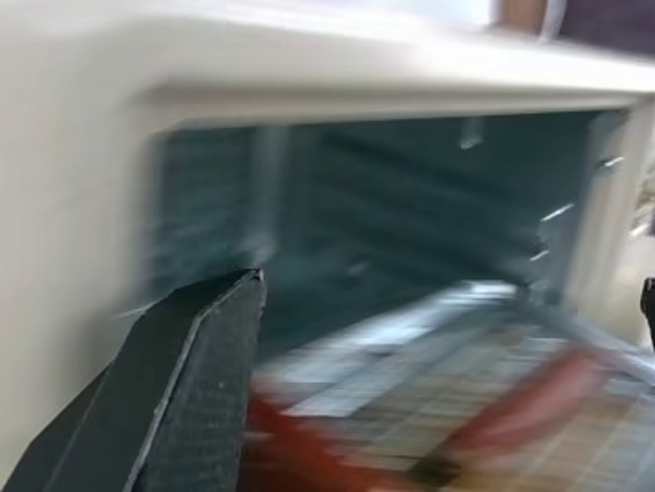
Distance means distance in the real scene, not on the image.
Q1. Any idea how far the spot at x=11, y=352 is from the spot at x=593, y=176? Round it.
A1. Best guess: 12 inches.

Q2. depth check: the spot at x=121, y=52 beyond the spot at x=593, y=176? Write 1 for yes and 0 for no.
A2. 0

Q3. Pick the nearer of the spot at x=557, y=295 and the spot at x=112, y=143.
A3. The spot at x=112, y=143 is nearer the lens.

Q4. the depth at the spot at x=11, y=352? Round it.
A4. Approximately 5 inches.

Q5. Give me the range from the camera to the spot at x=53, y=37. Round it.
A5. 4 inches from the camera.

